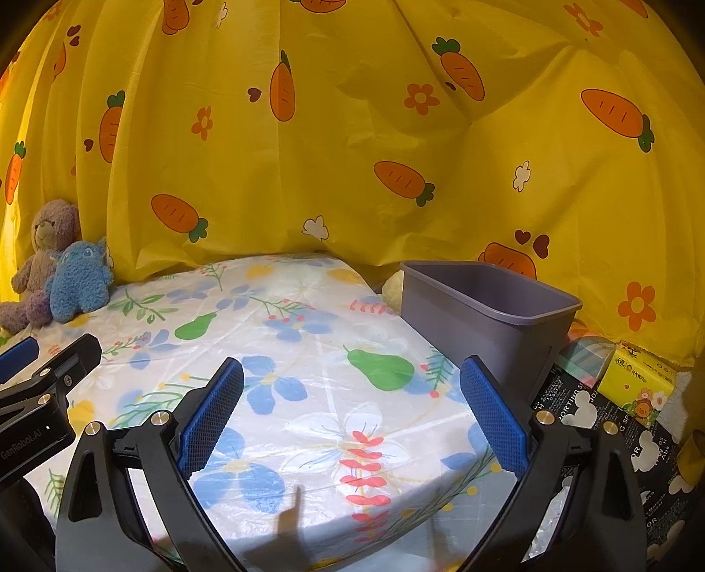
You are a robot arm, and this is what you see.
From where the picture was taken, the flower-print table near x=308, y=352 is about 334 mm away.
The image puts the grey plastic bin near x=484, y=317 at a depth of 256 mm.
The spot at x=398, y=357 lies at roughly 320 mm from the camera.
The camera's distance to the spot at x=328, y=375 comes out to 294 mm.
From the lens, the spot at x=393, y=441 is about 210 mm away.
